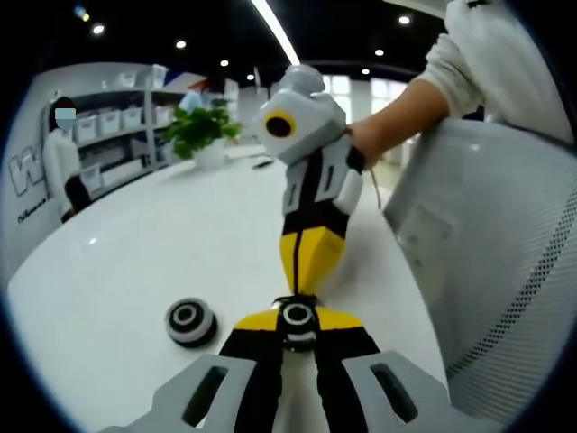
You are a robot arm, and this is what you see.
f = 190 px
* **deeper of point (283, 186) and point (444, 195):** Point (283, 186)
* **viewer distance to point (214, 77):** 327.9cm
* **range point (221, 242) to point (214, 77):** 490.0cm
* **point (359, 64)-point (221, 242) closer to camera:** Point (221, 242)
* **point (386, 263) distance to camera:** 18.9cm
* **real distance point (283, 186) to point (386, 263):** 31.7cm
